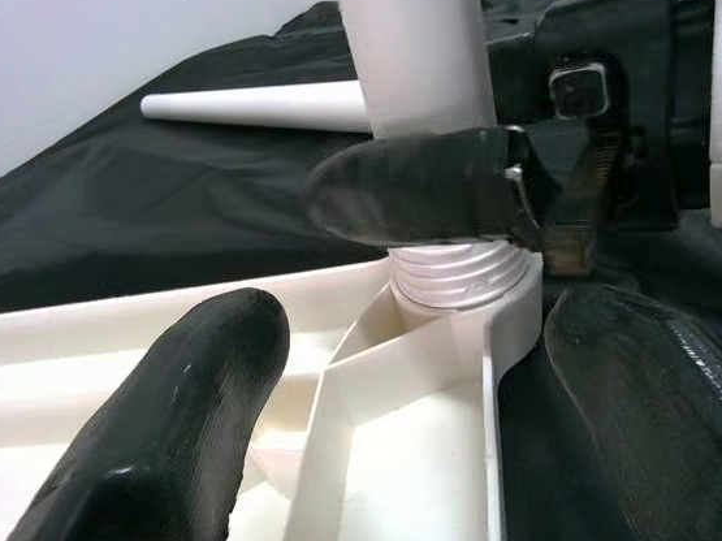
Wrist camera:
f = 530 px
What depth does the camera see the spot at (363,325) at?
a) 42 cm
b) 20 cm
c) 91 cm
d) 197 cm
b)
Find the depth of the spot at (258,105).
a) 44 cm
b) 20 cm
a)
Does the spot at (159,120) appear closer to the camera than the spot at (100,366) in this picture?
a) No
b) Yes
a)
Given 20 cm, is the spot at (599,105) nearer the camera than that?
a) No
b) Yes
b)
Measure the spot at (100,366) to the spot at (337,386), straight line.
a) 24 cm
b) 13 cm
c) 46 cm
b)
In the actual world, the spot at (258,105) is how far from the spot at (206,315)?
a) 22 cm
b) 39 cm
b)
